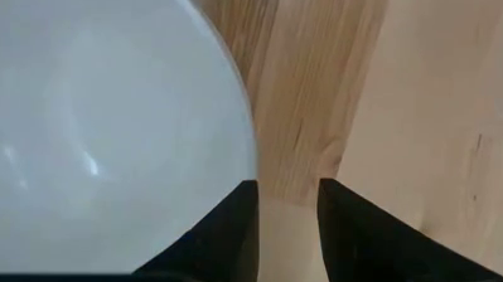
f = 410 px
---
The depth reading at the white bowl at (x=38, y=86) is 181 millimeters.
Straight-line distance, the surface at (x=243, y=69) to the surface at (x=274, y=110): 23 millimeters.
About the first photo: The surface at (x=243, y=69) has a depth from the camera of 182 millimeters.
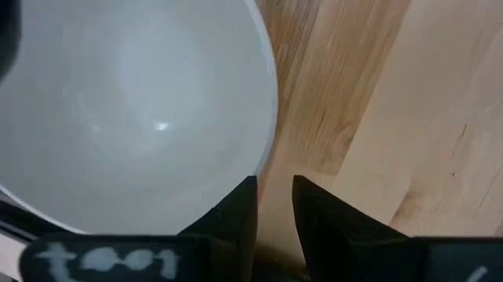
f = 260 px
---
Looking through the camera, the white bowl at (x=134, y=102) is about 179 millimeters away.
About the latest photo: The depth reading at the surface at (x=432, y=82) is 138 millimeters.
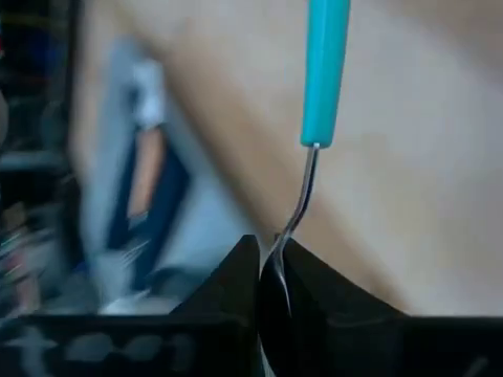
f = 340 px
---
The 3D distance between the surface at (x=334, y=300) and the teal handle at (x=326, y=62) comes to 57 millimeters.
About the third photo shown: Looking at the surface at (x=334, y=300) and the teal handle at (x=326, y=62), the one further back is the teal handle at (x=326, y=62).
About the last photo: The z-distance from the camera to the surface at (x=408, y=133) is 142 millimeters.
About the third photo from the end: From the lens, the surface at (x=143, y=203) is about 189 millimeters away.
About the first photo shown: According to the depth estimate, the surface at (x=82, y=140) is 191 millimeters from the camera.
